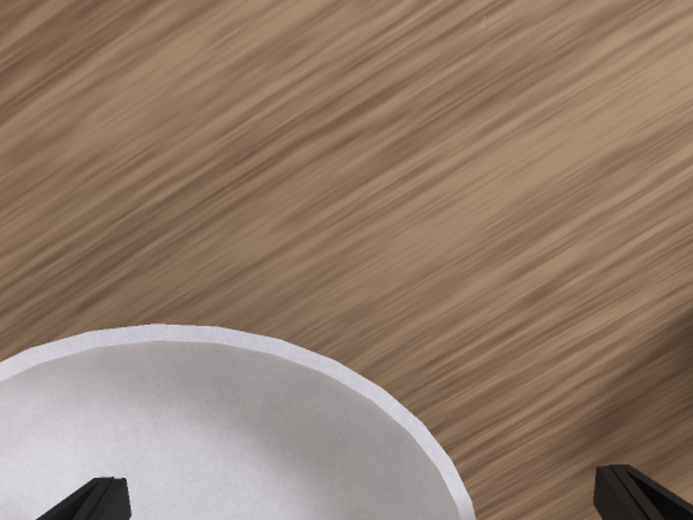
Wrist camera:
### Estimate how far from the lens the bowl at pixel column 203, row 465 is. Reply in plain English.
In this image, the depth of the bowl at pixel column 203, row 465 is roughly 13.4 centimeters.

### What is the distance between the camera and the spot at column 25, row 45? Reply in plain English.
The scene depth at the spot at column 25, row 45 is 11.0 centimeters.

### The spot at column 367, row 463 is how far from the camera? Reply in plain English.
The distance between the lens and the spot at column 367, row 463 is 13.2 centimeters.

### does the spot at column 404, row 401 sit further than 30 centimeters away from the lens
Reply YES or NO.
NO

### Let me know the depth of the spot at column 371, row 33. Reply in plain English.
The distance between the lens and the spot at column 371, row 33 is 11.5 centimeters.

